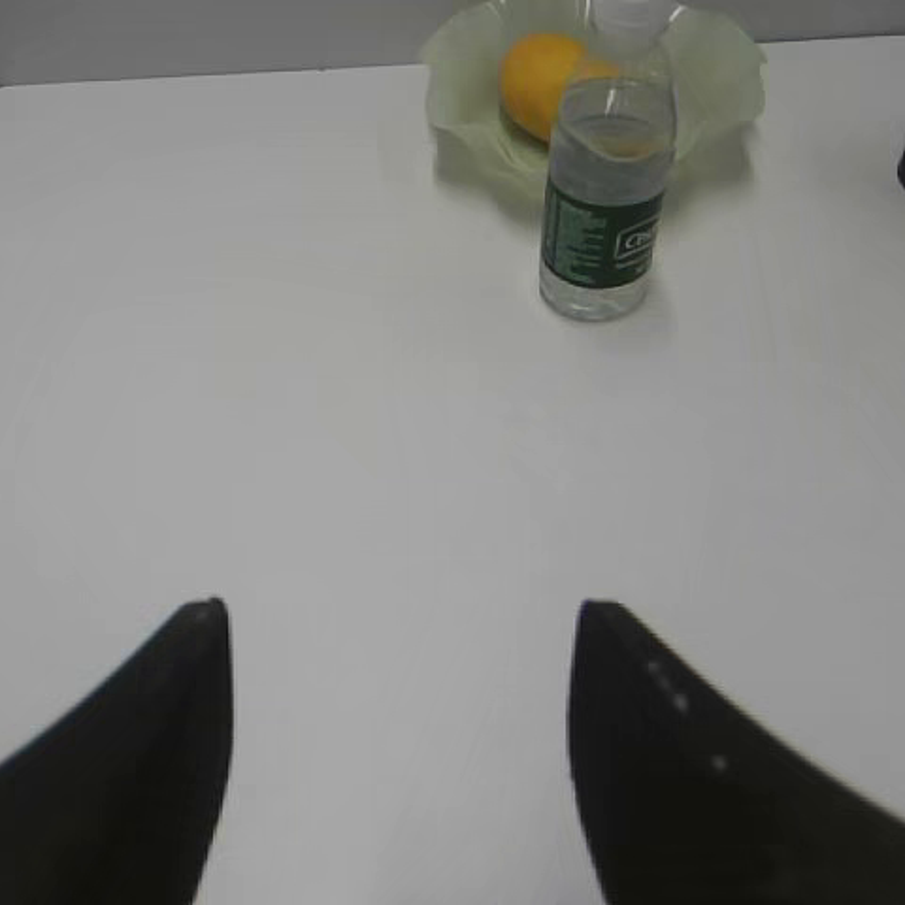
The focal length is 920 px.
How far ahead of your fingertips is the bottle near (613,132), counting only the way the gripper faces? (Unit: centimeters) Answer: 34.5 centimeters
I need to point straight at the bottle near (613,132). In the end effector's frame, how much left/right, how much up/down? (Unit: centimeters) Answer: right: 10.4 centimeters and up: 4.3 centimeters
